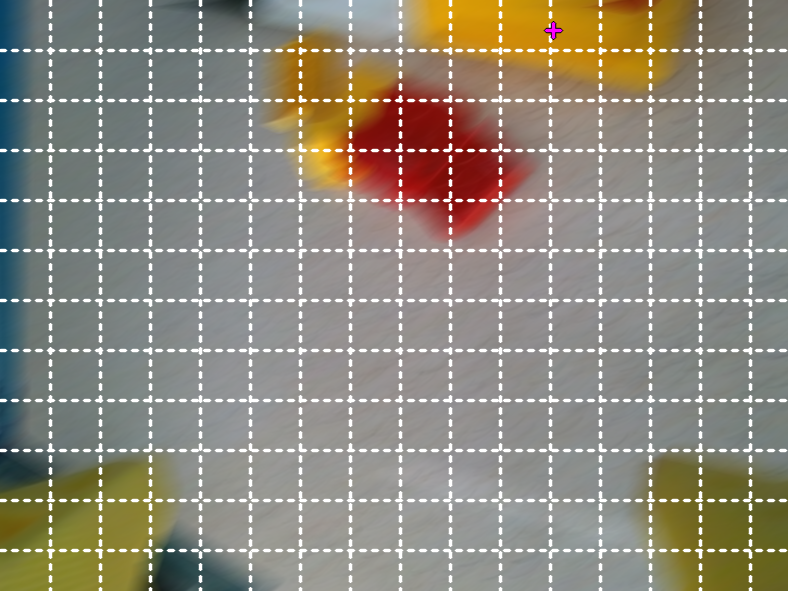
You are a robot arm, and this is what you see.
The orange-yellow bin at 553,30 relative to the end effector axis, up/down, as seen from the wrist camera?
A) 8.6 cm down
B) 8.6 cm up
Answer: B)
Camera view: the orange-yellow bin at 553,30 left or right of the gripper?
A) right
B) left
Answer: A)
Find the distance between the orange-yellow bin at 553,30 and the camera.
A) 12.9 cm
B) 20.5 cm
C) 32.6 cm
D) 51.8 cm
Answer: B)
